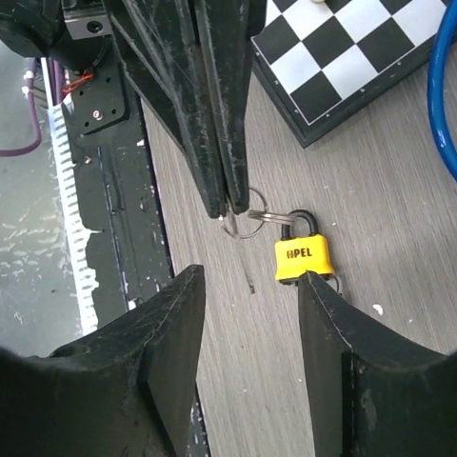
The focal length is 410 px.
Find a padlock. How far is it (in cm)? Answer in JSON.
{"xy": [303, 254], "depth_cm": 35.4}
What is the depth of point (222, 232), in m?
0.412
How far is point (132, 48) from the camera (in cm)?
14.8
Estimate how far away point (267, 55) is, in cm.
38.4
